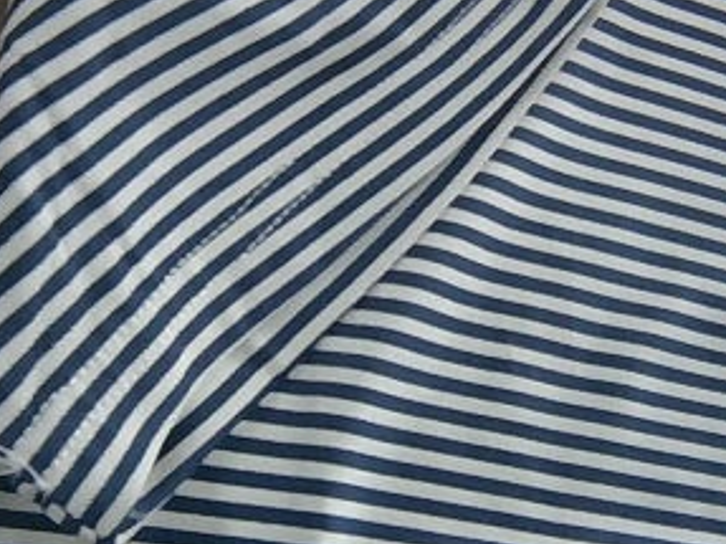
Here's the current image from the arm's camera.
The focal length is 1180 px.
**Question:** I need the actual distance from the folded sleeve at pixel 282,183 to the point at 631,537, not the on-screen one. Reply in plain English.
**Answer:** The real-world distance between the folded sleeve at pixel 282,183 and the point at 631,537 is approximately 10.5 centimetres.

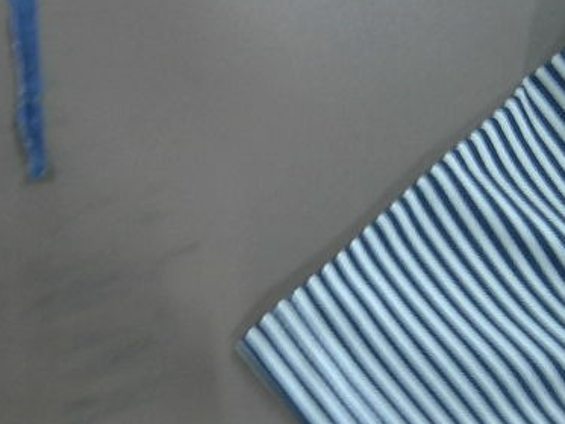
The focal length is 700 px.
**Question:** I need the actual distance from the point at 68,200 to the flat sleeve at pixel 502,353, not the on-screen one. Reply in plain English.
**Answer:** The real-world distance between the point at 68,200 and the flat sleeve at pixel 502,353 is approximately 14.9 centimetres.

